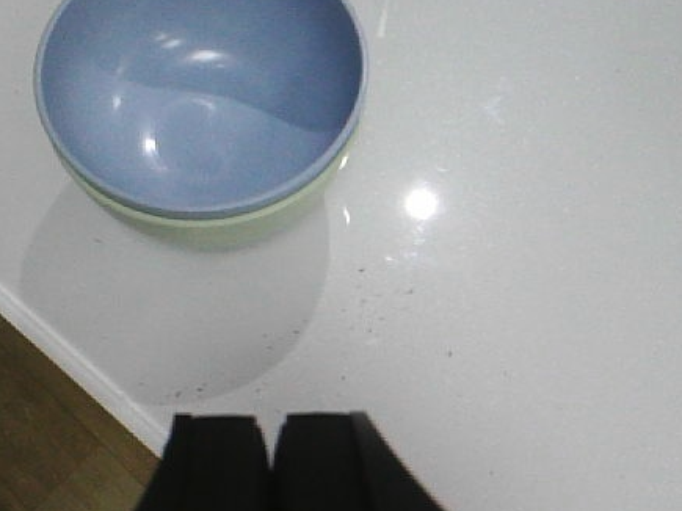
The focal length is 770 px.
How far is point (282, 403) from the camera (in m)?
0.318
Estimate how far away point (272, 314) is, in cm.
33.7
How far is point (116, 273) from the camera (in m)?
0.349
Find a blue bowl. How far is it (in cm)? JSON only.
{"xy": [201, 66], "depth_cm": 36.8}
